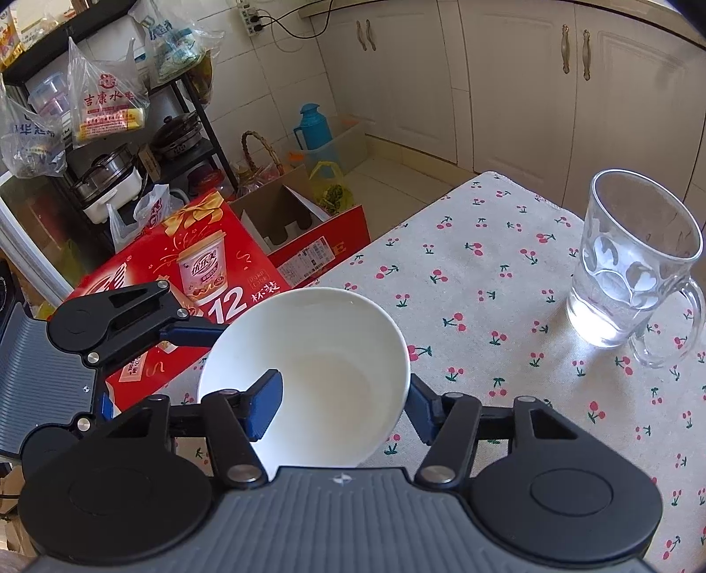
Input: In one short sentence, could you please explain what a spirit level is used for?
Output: A spirit level is used to check whether a surface is perfectly horizontal or vertical.
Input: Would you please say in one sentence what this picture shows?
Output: A black and grey gripper holds a white bowl at a table with a cherry-patterned covering, with a clear glass mug to the right and cabinets, boxes and a cluttered shelf behind.
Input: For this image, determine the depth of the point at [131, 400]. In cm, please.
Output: It's about 26.6 centimeters away.
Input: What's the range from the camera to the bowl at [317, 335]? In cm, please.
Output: 17.3 centimeters from the camera.
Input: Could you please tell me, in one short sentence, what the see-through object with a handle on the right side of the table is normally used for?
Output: It is normally used for drinking beverages.
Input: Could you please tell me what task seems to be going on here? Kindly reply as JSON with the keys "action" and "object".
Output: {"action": "gripping or moving", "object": "white bowl"}
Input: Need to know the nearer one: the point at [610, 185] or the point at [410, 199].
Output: It's the point at [610, 185].
